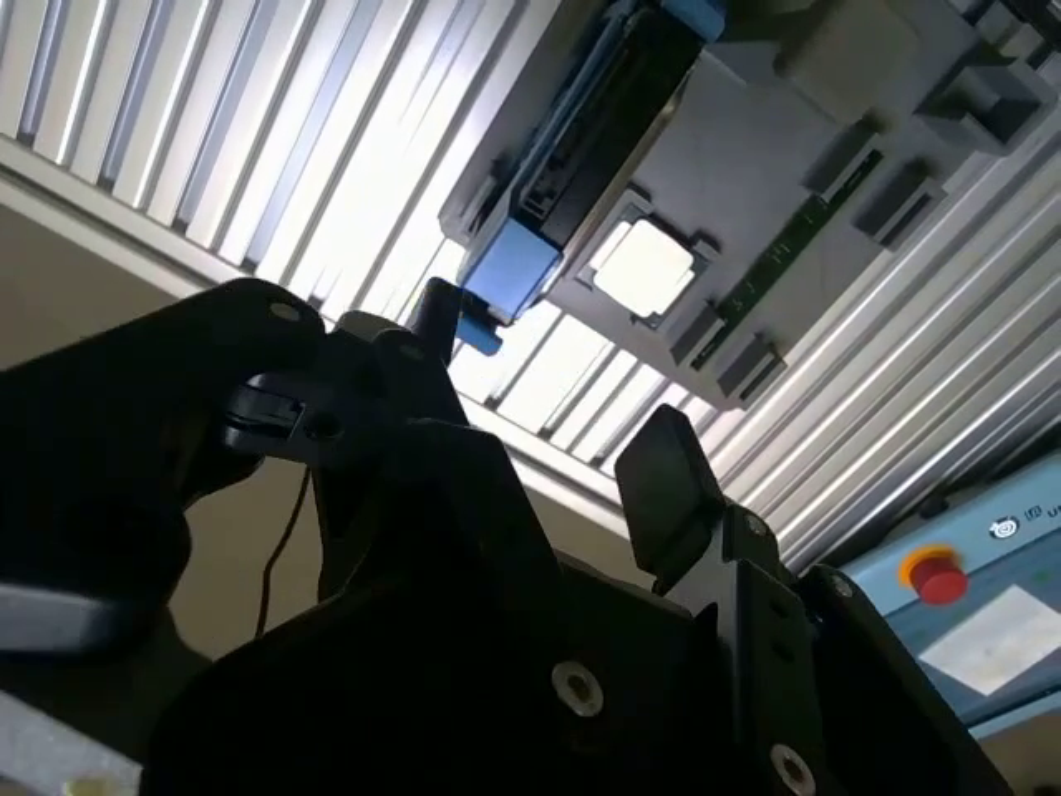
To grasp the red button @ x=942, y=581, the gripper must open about 3 cm.
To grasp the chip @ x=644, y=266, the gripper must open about 5 cm.
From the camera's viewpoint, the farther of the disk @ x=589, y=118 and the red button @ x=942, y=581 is the red button.
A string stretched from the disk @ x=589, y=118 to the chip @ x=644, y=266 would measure 16 cm.
